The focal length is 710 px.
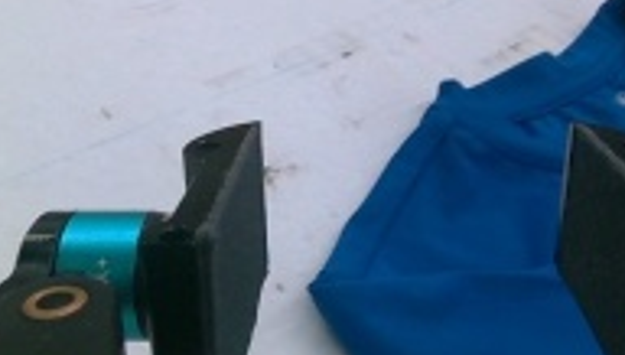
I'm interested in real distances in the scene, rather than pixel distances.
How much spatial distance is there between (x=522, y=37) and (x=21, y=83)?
20.2 centimetres

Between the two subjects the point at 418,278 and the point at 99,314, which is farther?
the point at 418,278

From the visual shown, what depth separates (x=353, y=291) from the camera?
18.1 cm

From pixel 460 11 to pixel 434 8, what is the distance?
0.012 meters

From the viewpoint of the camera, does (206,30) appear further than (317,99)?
Yes

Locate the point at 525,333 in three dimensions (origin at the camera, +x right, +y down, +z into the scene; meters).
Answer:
(0.057, 0.042, 0.187)

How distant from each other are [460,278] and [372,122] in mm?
78

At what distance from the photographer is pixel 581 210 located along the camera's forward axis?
0.108 meters

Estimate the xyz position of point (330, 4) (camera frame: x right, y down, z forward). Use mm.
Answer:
(8, -74, 304)

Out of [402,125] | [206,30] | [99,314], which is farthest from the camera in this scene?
[206,30]

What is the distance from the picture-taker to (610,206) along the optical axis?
9.5 centimetres

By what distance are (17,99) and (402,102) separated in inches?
5.19

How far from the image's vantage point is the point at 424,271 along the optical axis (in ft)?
0.659

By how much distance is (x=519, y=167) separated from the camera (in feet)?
0.766

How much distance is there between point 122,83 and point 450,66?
0.414 feet

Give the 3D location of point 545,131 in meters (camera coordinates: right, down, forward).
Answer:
(0.085, -0.017, 0.253)

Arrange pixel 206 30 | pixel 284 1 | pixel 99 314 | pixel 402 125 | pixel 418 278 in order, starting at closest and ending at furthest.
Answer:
pixel 99 314
pixel 418 278
pixel 402 125
pixel 206 30
pixel 284 1

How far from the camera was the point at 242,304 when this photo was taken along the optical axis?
0.094m

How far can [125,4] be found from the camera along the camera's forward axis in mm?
284

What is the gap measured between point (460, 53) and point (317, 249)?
0.126 metres

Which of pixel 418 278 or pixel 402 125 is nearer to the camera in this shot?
pixel 418 278

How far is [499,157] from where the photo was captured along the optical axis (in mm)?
233

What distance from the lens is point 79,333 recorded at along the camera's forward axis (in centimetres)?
6.7
